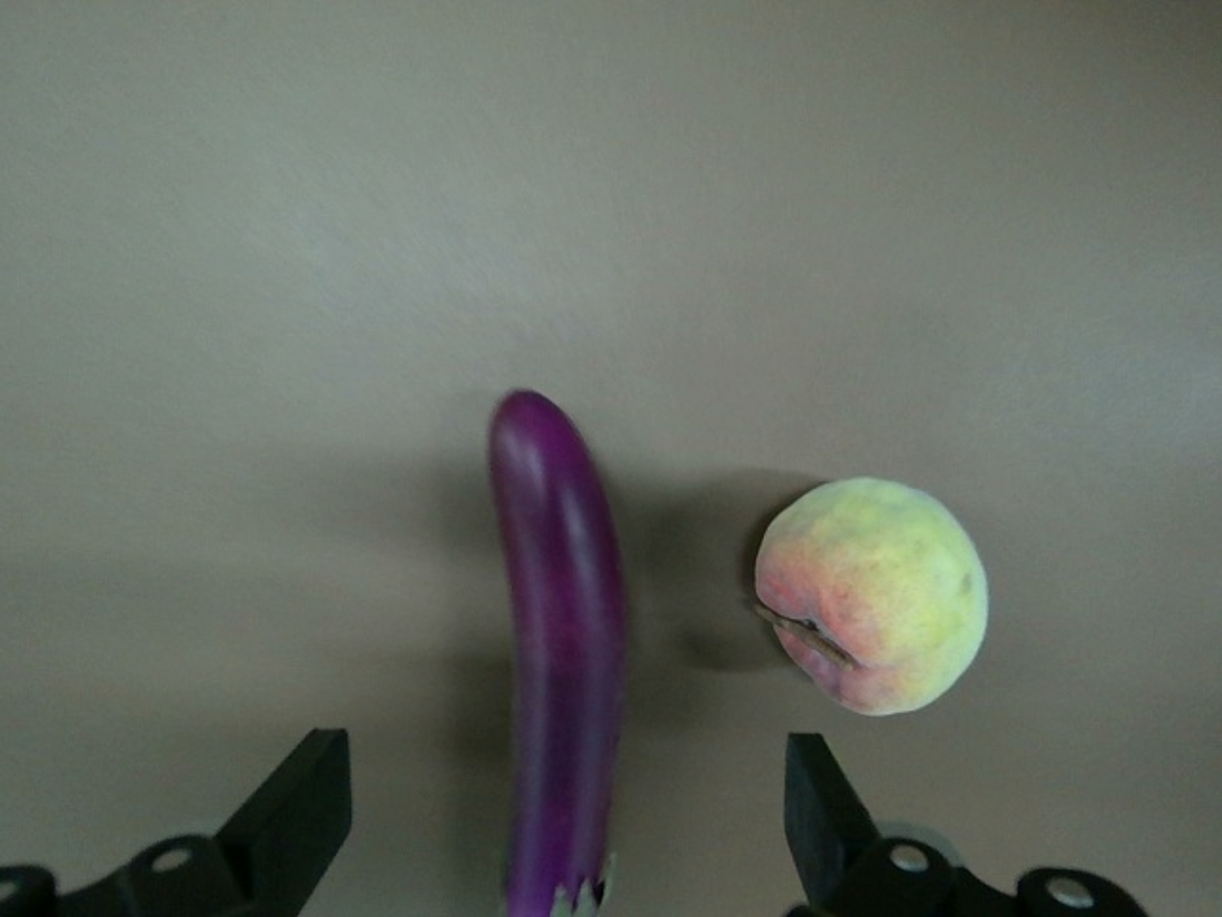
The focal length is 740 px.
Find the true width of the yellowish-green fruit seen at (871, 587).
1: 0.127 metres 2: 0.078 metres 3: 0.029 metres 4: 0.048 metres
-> 2
